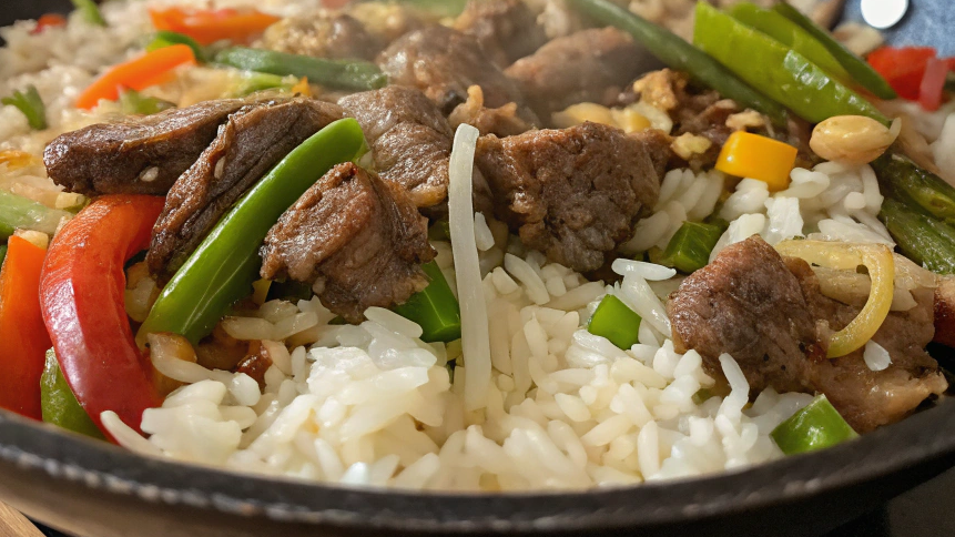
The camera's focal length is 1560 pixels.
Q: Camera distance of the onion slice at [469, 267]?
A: roughly 31.2 centimetres
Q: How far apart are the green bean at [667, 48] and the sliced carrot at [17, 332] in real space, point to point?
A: roughly 17.2 centimetres
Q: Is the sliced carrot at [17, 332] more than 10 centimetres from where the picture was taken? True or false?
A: true
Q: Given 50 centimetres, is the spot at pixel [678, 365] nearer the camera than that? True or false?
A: true
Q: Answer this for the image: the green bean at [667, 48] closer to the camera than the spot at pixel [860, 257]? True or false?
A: false
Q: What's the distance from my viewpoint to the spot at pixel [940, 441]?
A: roughly 24.4 centimetres
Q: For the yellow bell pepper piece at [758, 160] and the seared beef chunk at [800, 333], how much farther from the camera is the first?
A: roughly 4.6 centimetres
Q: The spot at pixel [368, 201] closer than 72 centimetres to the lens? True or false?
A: true
